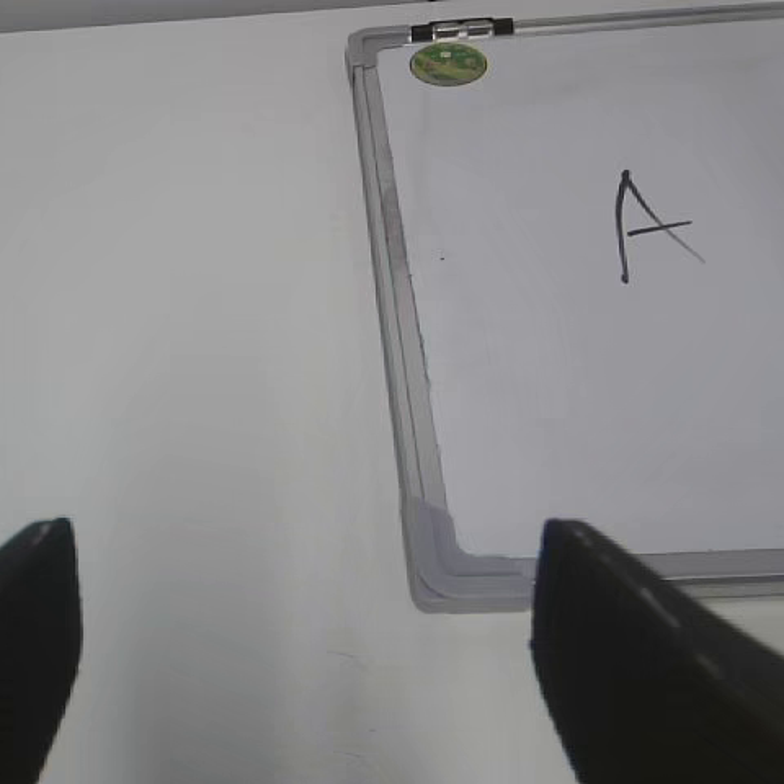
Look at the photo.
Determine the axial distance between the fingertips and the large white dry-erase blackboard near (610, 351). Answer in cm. 29.4
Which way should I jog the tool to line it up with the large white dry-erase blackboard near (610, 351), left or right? right
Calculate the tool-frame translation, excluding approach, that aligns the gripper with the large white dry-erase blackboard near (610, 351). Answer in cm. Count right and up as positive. (16.9, -6.7)
